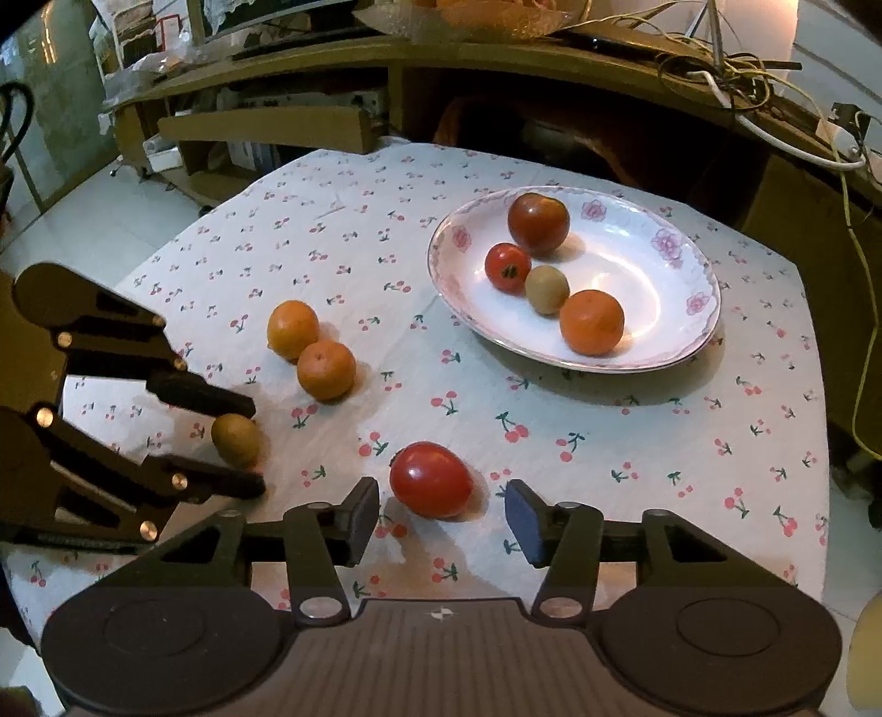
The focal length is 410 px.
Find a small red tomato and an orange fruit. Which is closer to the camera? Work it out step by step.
Small red tomato: pixel (427, 476), depth ≈ 14.6 cm
Orange fruit: pixel (592, 317), depth ≈ 19.3 cm
Comparison: 14.6 < 19.3
Closer: small red tomato
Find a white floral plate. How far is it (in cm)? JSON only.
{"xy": [620, 250], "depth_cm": 26.2}
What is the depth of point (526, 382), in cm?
21.1
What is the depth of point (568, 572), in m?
0.068
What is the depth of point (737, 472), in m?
0.166
